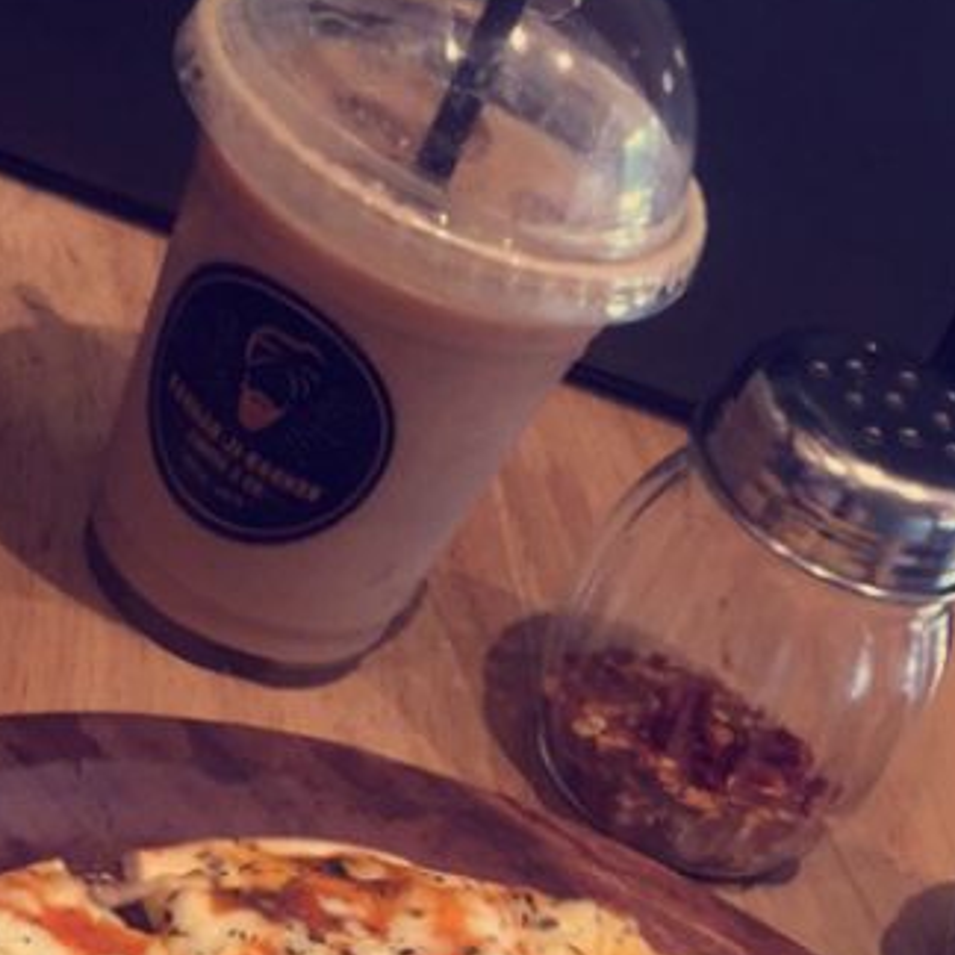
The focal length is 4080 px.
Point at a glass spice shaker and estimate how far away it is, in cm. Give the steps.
Position in the image: (773, 605)
Edge pixels: (629, 841), (921, 366)
Span in the image = √((921 − 629)² + (841 − 366)²) = 558 px
Real span ≈ 10.7 cm
Depth = focal length × real span ÷ span in the image = 4080 × 10.7 ÷ 558 = 78.2 cm
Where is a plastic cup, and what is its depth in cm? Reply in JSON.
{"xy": [384, 266], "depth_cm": 70.9}
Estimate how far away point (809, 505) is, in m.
0.755
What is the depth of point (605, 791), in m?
0.786
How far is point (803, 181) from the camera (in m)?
0.881
